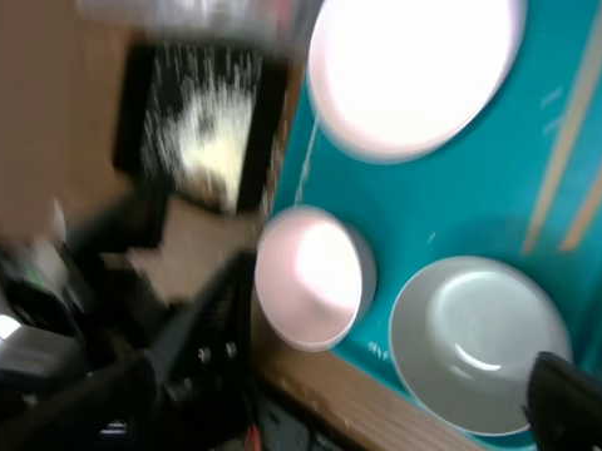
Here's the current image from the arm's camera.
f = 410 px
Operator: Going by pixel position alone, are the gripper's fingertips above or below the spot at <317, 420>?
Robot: Above.
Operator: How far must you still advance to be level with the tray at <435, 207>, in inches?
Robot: 9.3 in.
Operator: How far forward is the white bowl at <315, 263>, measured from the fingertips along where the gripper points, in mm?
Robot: 272 mm.
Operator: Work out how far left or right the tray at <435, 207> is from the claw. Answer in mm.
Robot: Right: 75 mm.
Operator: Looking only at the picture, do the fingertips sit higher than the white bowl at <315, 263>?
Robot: No.
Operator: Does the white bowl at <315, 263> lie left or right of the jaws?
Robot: Left.
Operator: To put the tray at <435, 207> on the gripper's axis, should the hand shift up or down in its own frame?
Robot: Down.
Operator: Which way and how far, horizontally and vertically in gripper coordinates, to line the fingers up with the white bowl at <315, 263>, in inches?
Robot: Left: 1.1 in, down: 5.1 in.
